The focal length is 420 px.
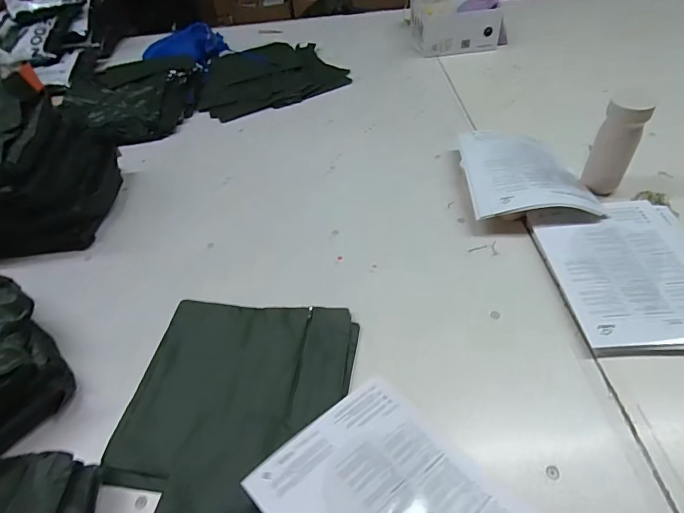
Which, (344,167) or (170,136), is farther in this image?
(170,136)

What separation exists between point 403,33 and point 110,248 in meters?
1.281

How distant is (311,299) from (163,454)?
305 mm

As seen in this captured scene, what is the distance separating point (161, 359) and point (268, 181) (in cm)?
46.8

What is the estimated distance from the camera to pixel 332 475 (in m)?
0.441

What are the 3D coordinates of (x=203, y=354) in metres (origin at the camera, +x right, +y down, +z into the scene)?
(-0.205, 0.146, 0.617)

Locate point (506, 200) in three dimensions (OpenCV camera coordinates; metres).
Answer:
(0.289, -0.099, 0.730)

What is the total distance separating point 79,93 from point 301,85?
0.652 meters

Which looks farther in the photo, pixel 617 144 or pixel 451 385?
pixel 617 144

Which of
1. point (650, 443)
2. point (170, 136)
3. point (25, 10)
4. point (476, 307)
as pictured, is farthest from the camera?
point (25, 10)

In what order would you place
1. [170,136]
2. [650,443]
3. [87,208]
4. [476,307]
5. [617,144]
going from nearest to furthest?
1. [650,443]
2. [476,307]
3. [617,144]
4. [87,208]
5. [170,136]

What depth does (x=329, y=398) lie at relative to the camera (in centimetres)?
56.3

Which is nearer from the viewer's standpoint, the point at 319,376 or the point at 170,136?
the point at 319,376

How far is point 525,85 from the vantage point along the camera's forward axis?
1.150m

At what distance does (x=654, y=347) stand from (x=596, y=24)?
1267mm

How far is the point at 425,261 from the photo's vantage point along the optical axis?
28.38 inches

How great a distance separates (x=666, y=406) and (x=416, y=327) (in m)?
0.323

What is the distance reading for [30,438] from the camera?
562 mm

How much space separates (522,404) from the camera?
53.5cm

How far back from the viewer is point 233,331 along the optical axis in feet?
2.112

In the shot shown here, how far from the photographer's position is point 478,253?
2.373 ft

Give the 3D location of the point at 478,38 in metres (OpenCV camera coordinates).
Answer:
(0.432, -0.691, 1.316)

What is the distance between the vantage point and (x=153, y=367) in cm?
61.8
